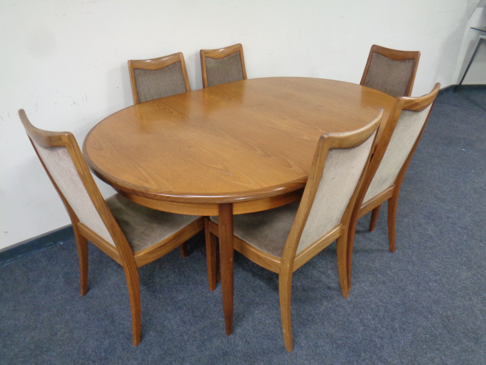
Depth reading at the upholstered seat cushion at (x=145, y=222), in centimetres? 167 cm from the camera.
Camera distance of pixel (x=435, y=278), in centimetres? Pixel (x=435, y=278) sits about 200 cm away.
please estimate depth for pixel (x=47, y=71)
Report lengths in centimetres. Maybe 193 cm.
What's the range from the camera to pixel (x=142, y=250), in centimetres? That's 158 cm.
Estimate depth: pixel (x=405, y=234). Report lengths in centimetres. Approximately 228 cm.
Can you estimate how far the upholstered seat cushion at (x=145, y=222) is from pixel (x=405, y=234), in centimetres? I get 139 cm.
